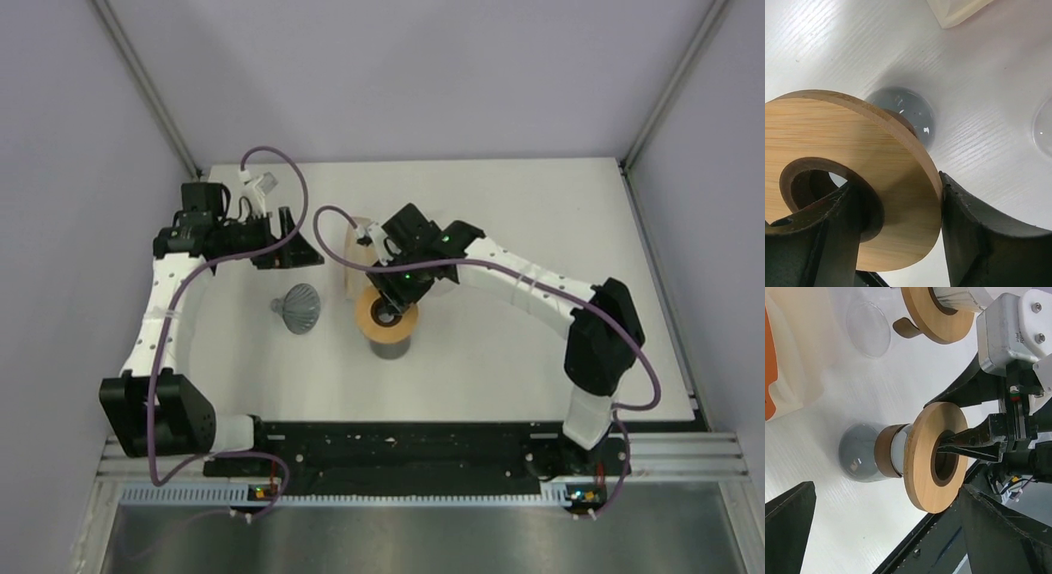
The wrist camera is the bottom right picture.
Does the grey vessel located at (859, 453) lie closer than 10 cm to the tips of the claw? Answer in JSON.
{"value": false}
